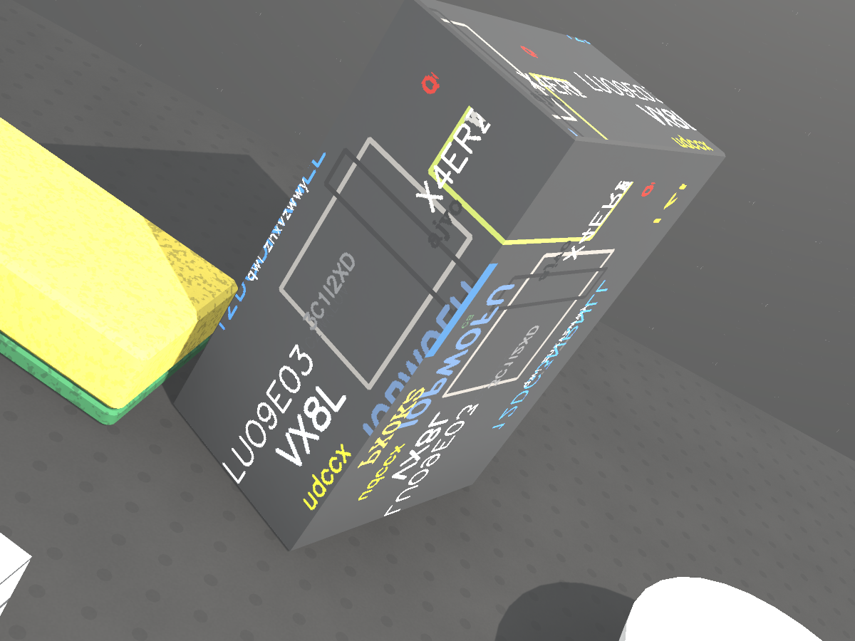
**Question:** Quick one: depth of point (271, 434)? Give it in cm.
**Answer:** 33.0

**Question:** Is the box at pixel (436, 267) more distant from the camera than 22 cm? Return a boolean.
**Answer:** true

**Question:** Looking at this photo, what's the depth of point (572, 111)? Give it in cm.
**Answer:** 28.2

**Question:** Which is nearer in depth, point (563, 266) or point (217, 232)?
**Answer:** point (563, 266)

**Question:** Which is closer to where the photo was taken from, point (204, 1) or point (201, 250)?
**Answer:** point (201, 250)

